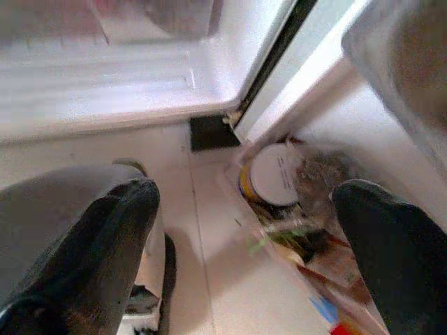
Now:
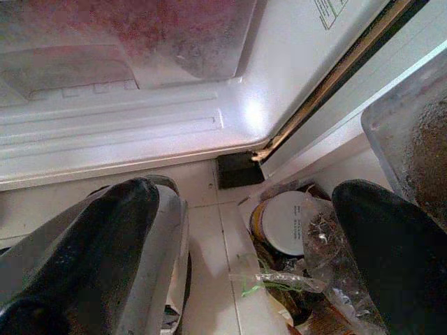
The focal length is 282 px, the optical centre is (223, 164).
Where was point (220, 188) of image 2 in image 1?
[193, 150]
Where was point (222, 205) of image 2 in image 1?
[194, 167]
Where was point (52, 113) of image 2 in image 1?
[17, 65]
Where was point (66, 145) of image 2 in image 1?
[32, 99]
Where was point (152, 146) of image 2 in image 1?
[123, 104]
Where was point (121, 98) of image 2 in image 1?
[91, 53]
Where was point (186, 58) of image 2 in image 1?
[155, 10]
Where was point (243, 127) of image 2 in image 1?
[214, 87]
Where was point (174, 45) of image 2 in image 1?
out of view
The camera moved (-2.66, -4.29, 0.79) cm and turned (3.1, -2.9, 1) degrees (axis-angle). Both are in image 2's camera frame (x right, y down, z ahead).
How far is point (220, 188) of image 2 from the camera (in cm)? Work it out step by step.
Same point in image 1: (193, 150)
Lens distortion: small
With the camera's turn undone = (193, 150) rotated by (-3.1, 2.9, -1) degrees = (207, 166)
Parallax in y = 166 - 188 = -22 px
Pixels from centre = 166 - 164 = 2 px
Depth = (focal length × move down - pixels from centre × move ahead) / parallax = (282 × (-4.29) - 2 × 0.79) / (-22) = (-1209.78 - 1.58) / (-22) = -1211.36 / (-22) = 55.1 cm
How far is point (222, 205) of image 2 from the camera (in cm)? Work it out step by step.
Same point in image 1: (194, 167)
Lens distortion: small
With the camera's turn undone = (194, 167) rotated by (-3.1, 2.9, -1) degrees = (209, 183)
Parallax in y = 183 - 205 = -22 px
Pixels from centre = 183 - 164 = 19 px
Depth = (focal length × move down - pixels from centre × move ahead) / parallax = (282 × (-4.29) - 19 × 0.79) / (-22) = (-1209.78 - 15.01) / (-22) = -1224.79 / (-22) = 55.7 cm
